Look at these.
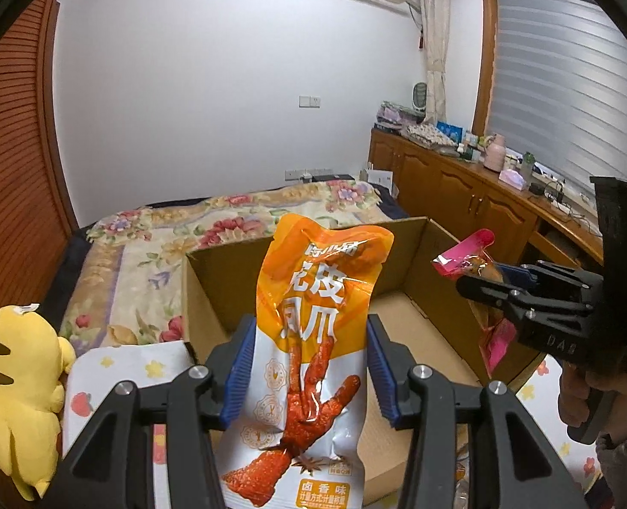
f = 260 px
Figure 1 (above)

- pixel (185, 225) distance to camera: 100.5 centimeters.
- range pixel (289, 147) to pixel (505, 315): 201.1 centimeters.
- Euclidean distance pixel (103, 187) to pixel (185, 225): 119.7 centimeters.
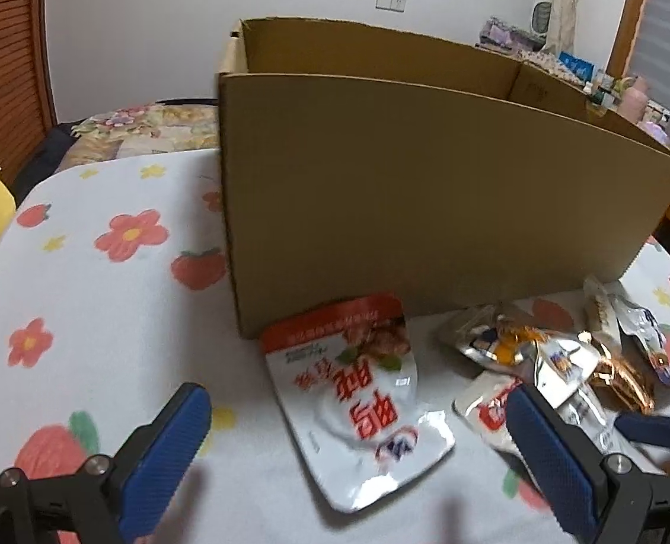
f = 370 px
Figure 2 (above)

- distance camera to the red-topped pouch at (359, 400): 14.0 centimeters.
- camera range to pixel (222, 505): 11.3 centimeters.
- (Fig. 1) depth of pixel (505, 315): 13.2 centimeters.
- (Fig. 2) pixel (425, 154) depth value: 11.9 centimeters.
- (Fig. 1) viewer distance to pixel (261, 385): 9.2 centimeters.
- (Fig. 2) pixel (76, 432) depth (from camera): 12.1 centimeters.
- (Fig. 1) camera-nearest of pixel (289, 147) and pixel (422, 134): Pixel (422, 134).
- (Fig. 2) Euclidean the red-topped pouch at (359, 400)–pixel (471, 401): 5.9 centimeters.
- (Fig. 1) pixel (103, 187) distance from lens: 146.2 centimeters.
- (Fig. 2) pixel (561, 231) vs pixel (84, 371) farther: Pixel (561, 231).
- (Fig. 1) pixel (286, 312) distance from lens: 11.2 centimeters.
